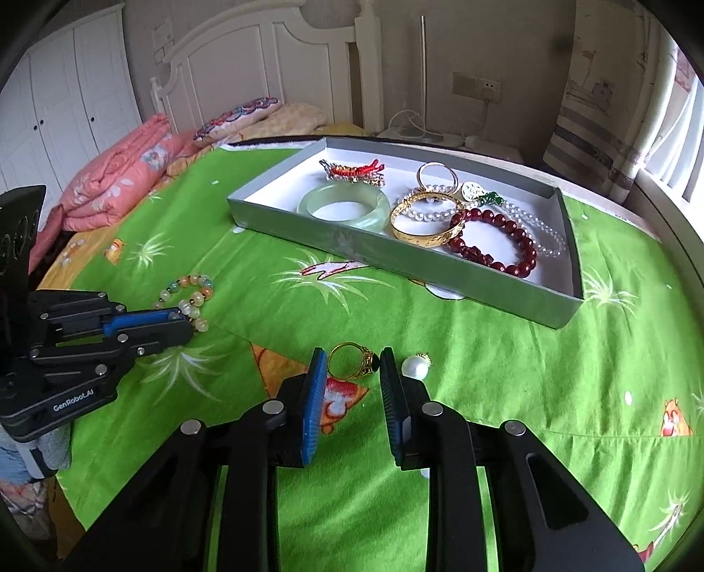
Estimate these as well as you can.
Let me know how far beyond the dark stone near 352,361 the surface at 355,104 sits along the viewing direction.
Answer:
72.9 cm
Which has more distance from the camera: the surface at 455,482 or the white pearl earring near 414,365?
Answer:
The white pearl earring near 414,365
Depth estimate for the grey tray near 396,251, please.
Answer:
16.9 cm
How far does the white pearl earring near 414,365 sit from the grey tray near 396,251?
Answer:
7.4 cm
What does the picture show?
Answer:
Black robot grippers reach over a bright green patterned cloth with a ring, a pearl piece and a beaded bracelet on it, and a grey tray of jewelry behind them.
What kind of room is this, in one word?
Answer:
Bedroom
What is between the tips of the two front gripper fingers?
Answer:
A gold ring with a dark stone
